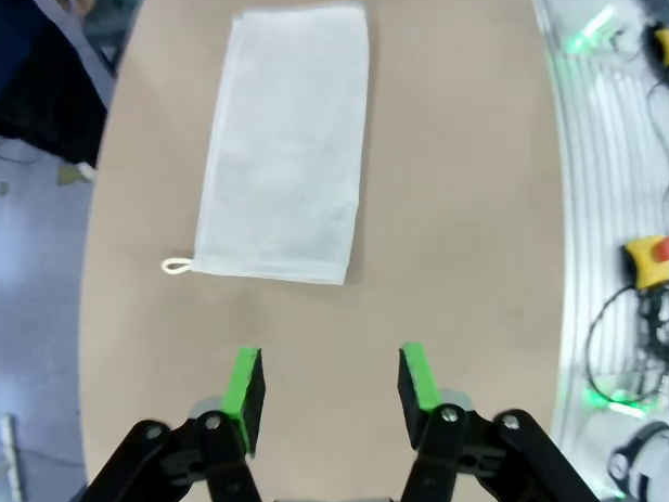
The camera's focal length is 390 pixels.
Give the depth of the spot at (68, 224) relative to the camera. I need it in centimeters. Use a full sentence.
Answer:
The range from the camera to the spot at (68, 224) is 135.8 cm.
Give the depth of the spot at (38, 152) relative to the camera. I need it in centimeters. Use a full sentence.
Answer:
The range from the camera to the spot at (38, 152) is 140.3 cm.
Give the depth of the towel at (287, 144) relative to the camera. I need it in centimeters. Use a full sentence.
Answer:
The range from the camera to the towel at (287, 144) is 43.9 cm.
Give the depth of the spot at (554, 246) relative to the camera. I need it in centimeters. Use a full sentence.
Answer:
The range from the camera to the spot at (554, 246) is 42.1 cm.
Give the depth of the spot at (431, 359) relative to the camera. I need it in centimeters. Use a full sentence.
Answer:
The range from the camera to the spot at (431, 359) is 41.0 cm.
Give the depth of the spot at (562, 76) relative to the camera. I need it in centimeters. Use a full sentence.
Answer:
The range from the camera to the spot at (562, 76) is 59.1 cm.
